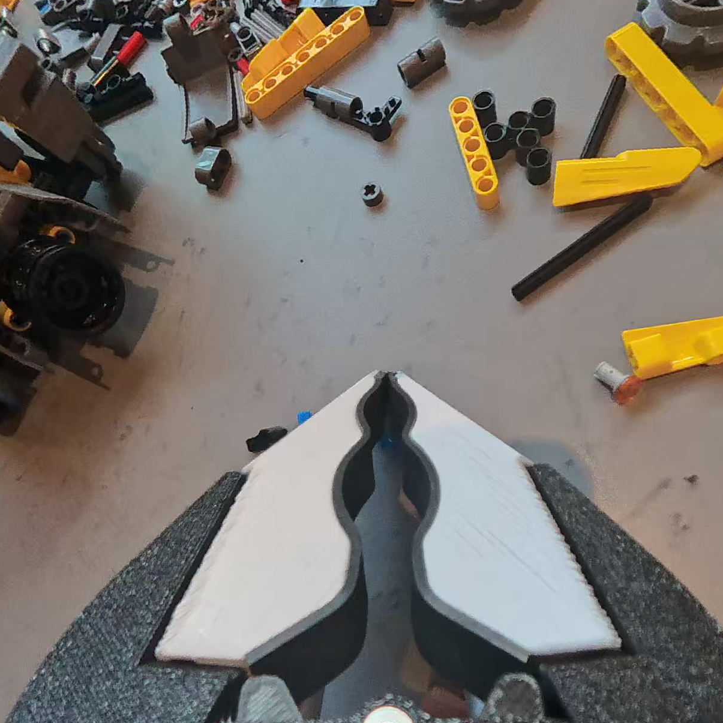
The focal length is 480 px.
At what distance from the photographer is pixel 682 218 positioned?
14.2cm

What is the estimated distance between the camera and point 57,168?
0.683ft

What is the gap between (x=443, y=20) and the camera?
0.652 ft

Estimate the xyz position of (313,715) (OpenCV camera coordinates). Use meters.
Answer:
(-0.013, 0.102, 0.125)

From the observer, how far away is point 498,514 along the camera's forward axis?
8.1 cm

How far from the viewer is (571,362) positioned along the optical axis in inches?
5.43

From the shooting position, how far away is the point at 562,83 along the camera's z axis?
0.17 meters

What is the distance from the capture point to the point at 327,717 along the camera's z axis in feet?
0.41

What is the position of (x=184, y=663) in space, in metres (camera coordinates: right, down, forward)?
(-0.023, 0.040, 0.059)

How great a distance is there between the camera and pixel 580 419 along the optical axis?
131 millimetres

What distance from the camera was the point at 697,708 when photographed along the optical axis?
50 mm

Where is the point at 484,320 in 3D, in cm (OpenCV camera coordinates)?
(4.0, -1.1, 15.2)
